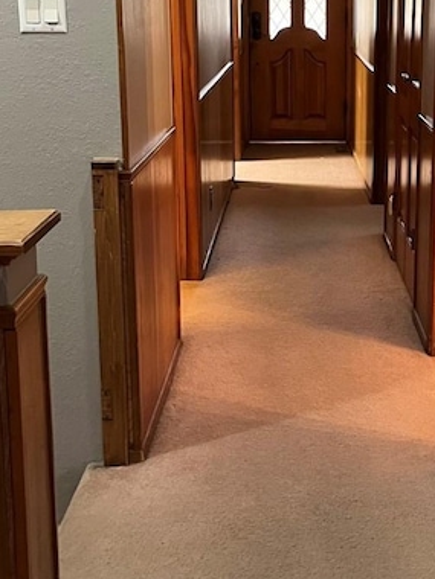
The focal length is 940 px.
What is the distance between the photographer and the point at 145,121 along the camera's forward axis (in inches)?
109

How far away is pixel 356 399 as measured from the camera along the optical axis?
3.07 meters

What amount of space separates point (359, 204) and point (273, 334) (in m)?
2.29

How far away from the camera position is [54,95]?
2.46m

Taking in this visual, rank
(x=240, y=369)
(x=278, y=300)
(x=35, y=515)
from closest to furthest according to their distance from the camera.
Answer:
(x=35, y=515) < (x=240, y=369) < (x=278, y=300)

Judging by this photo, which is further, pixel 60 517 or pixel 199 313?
pixel 199 313

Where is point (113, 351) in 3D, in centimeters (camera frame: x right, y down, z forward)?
(-28, 16, 262)

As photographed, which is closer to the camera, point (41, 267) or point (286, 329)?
point (41, 267)

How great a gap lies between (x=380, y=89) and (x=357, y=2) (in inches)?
65.1

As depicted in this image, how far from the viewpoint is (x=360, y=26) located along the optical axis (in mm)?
6518

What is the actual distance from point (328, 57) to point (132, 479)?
5752mm

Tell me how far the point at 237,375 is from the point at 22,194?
110cm

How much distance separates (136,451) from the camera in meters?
2.74

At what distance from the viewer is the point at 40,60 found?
7.99 feet

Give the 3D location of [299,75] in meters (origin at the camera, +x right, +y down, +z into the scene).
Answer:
(0.70, -1.82, 7.82)

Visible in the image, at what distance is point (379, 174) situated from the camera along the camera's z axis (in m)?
5.72

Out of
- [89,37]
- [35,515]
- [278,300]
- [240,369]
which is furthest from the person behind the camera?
[278,300]

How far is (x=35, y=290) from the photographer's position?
1.54 meters

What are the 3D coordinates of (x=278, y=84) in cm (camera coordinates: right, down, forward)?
(52, -175, 787)

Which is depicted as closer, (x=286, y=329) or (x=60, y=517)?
(x=60, y=517)

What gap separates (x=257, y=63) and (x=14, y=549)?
264 inches

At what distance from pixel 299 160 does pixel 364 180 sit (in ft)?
3.49

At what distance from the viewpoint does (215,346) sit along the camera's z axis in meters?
3.56
